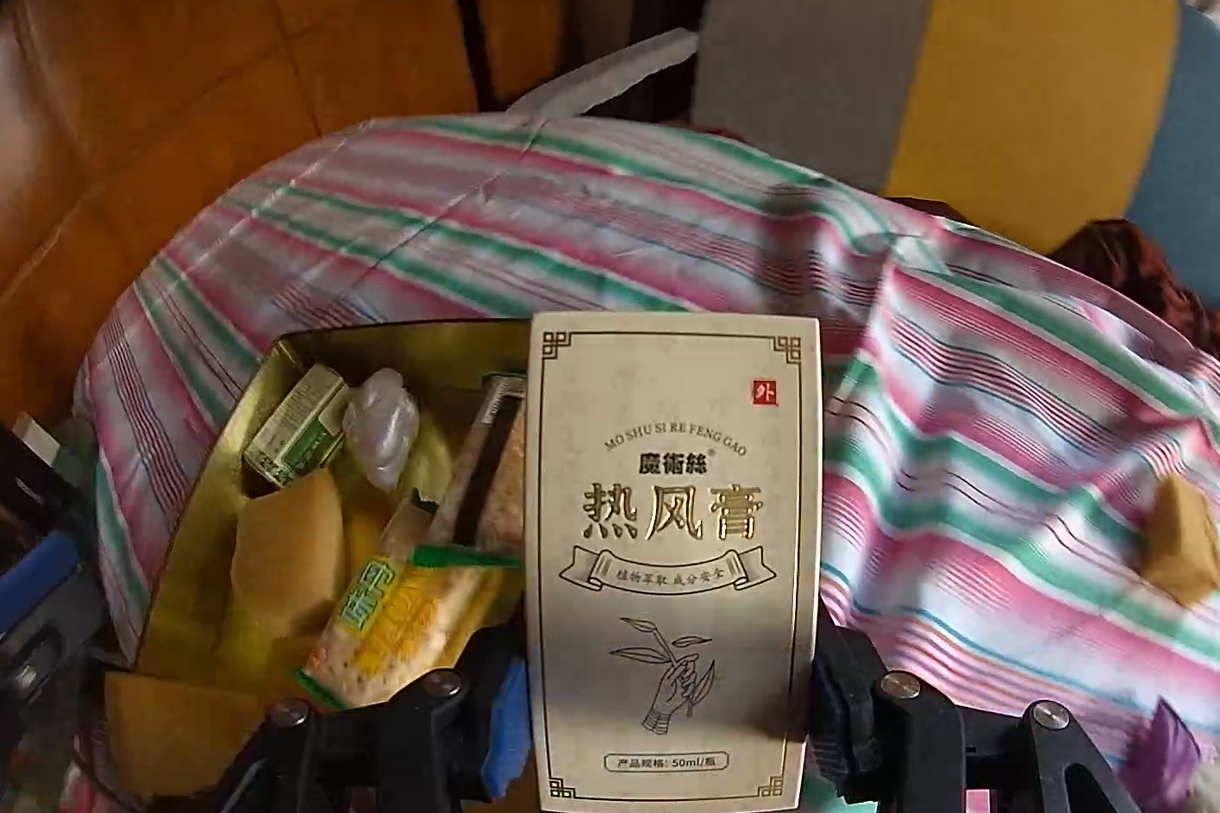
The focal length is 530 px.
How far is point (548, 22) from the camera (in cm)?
93.9
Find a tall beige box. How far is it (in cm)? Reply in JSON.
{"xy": [676, 564], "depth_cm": 9.2}
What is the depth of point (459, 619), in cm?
19.7
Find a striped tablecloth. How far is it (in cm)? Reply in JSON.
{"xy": [973, 400], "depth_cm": 26.5}
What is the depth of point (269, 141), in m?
0.578
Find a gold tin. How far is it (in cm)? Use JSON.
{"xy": [284, 348], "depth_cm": 24.5}
